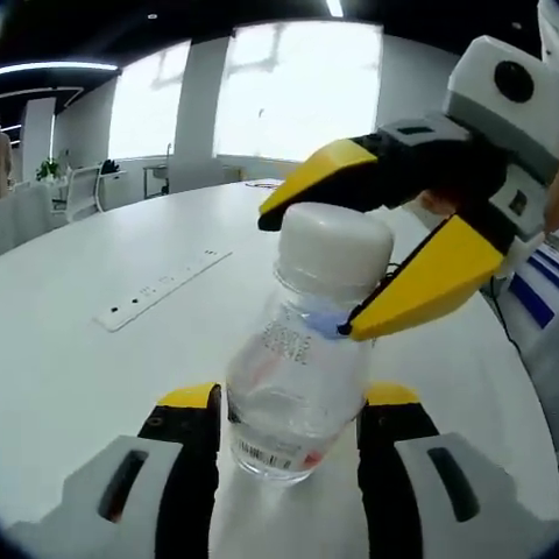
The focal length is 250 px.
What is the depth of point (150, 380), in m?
0.192
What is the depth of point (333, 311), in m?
0.064
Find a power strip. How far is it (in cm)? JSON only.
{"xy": [120, 313], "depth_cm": 26.3}
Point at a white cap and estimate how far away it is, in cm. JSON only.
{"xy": [334, 249], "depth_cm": 5.7}
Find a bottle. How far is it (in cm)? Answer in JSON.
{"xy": [298, 373], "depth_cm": 6.9}
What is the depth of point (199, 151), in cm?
259.7
